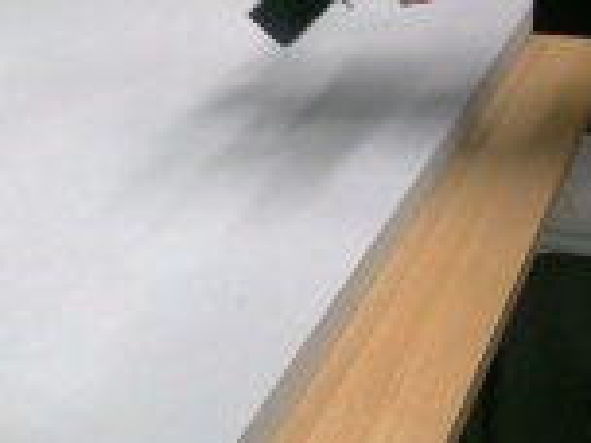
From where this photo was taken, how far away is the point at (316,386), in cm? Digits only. 31.3
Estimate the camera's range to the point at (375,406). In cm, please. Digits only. 30.5
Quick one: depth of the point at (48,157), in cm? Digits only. 44.1
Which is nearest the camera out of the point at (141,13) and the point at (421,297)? point at (421,297)
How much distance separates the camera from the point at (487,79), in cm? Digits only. 49.2
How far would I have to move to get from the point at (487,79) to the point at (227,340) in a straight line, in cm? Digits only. 25.4
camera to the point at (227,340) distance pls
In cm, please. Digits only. 31.0
